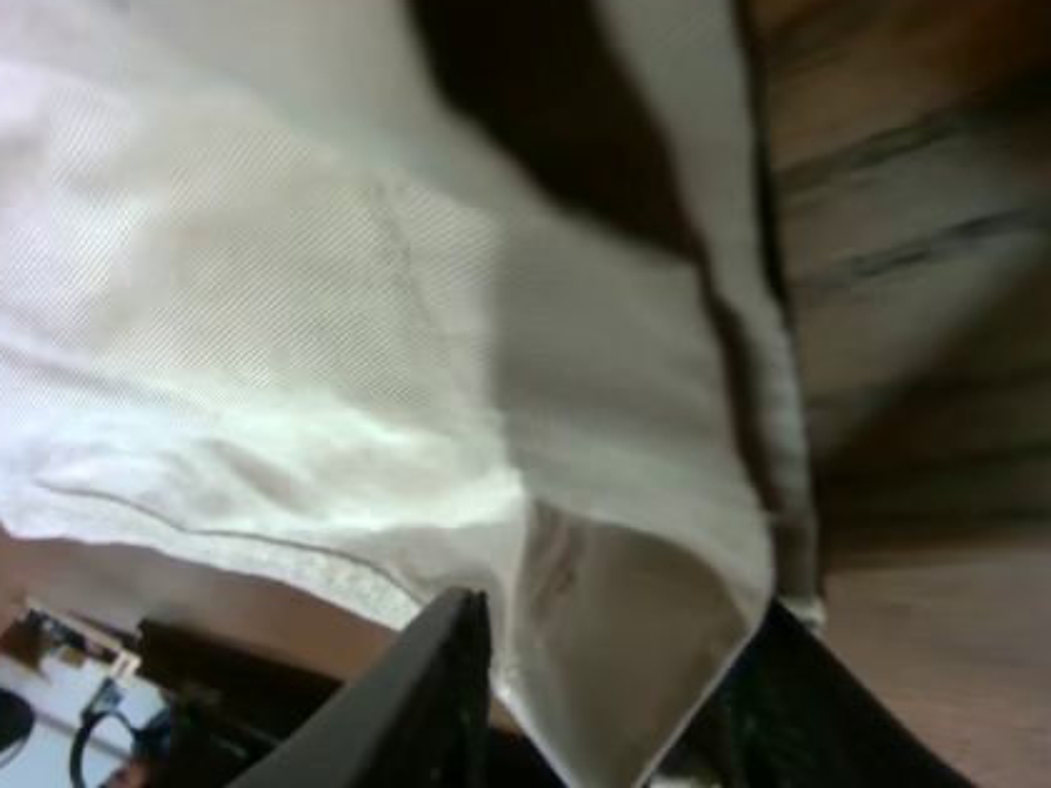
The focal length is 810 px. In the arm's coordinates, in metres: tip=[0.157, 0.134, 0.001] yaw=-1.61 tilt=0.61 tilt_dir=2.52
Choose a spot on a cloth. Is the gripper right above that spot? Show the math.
Cloth: at (296, 308)
Going straight down, the gripper lands at: (601, 632)
Gap right in the image ~ -0.041 m
Gap up in the image ~ 0.026 m
Image right, in the arm's axes = (cos(yaw), sin(yaw)) = (cos(-1.61), sin(-1.61)) = (-0.039, -0.999)
Image up, in the arm's axes = (-sin(yaw), cos(yaw)) = (0.999, -0.039)
Move = gap right * image right + gap up * image up = -0.041 * (-0.039, -0.999) + 0.026 * (0.999, -0.039) = (0.028, 0.040) m
Target = tip + move = (0.157, 0.134) + (0.028, 0.040) = (0.185, 0.174) m
Distance to move = sqrt(0.028**2 + 0.040**2) = 0.049 m
Lined up (within 0.02 m)? 0.049 >= 0.02, so no
